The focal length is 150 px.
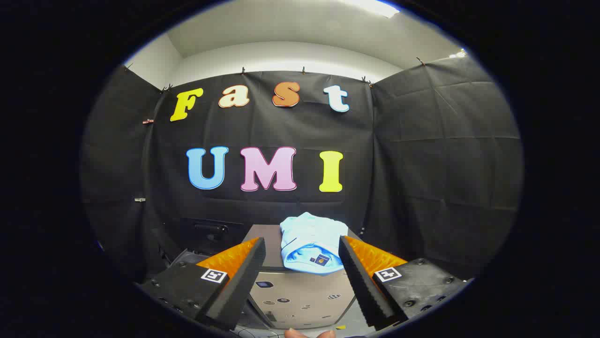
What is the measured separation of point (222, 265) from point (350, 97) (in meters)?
1.32

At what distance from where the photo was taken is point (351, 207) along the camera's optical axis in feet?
3.44

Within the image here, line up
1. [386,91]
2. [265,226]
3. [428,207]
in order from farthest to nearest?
[386,91], [428,207], [265,226]

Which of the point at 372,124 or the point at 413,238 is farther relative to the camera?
the point at 372,124

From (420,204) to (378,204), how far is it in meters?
0.34

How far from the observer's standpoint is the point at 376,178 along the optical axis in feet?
3.41

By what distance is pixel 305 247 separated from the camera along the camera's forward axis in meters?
0.36

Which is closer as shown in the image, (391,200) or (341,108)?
(391,200)

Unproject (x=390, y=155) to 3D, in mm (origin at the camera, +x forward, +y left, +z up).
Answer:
(938, -595, 159)

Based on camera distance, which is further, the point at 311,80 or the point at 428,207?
the point at 311,80

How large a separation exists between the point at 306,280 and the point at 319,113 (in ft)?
3.57

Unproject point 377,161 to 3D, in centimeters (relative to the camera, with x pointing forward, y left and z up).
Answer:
(104.1, -53.8, 11.4)

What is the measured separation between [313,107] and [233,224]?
980 mm

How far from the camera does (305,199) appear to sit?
38.87 inches

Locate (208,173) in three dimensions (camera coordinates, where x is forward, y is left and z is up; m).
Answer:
(0.877, 0.628, 0.014)

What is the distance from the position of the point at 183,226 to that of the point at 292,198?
26.95 inches

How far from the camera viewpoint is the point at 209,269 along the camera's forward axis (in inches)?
2.47

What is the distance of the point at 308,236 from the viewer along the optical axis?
405mm

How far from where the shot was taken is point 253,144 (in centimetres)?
94.0

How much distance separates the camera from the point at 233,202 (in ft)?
2.95

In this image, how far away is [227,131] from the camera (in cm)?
90.8

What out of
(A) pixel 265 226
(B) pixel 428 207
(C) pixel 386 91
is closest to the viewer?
(A) pixel 265 226

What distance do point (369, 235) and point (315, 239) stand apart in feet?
2.85
